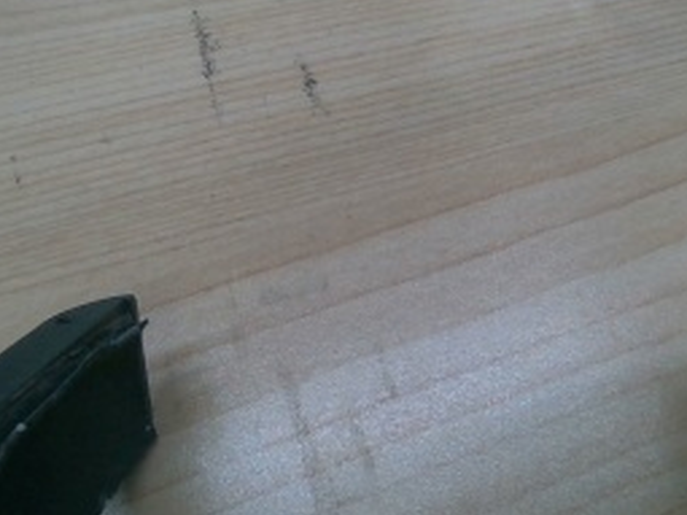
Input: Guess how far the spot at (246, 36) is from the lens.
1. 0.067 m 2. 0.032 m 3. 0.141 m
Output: 3
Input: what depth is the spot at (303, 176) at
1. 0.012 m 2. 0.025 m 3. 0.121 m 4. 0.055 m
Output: 3
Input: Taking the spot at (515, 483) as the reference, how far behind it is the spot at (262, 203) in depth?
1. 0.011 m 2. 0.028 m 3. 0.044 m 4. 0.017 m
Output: 2
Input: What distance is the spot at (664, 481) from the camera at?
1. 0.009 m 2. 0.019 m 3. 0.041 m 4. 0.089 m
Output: 4
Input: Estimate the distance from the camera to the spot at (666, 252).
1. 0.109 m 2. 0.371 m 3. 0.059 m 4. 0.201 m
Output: 1
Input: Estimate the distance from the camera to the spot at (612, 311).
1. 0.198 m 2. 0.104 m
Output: 2
